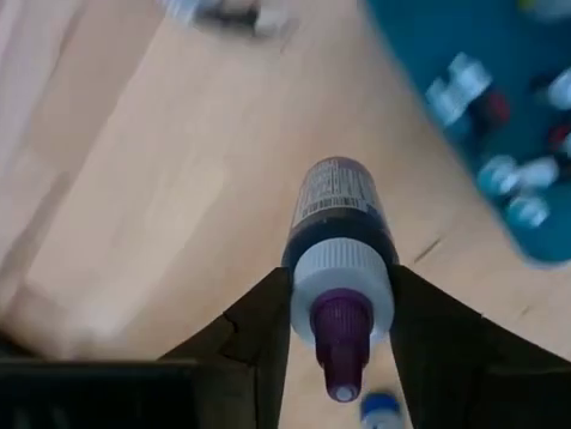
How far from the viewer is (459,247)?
0.27m

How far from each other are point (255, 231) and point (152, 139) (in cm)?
10.0

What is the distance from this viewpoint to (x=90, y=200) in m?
0.31

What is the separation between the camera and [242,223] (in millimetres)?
293

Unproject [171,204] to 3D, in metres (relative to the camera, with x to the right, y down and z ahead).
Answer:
(-0.086, -0.008, 0.298)

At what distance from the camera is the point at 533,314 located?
0.914 ft

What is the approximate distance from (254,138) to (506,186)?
16.1 centimetres

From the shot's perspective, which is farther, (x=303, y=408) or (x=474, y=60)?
(x=303, y=408)

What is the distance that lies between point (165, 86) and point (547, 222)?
10.00 inches

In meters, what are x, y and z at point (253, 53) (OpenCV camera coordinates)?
(-0.021, -0.105, 0.255)

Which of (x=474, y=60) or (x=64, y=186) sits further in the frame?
(x=64, y=186)

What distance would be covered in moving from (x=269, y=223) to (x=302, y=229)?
176 millimetres

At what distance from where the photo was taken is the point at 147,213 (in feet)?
0.99

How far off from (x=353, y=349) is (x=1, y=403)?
2.51 inches

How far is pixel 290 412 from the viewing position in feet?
1.12

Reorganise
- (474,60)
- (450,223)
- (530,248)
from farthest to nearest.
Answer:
(450,223), (474,60), (530,248)

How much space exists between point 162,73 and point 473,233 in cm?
24.1

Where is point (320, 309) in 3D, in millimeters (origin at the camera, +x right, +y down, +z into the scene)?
(8, 23, 92)

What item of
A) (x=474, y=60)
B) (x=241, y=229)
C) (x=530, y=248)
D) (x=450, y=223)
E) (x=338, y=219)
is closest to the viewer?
(x=338, y=219)

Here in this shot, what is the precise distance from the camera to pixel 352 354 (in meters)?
0.08

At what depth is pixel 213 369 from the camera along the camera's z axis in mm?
39

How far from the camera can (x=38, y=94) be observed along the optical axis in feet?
0.94

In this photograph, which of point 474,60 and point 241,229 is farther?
point 241,229
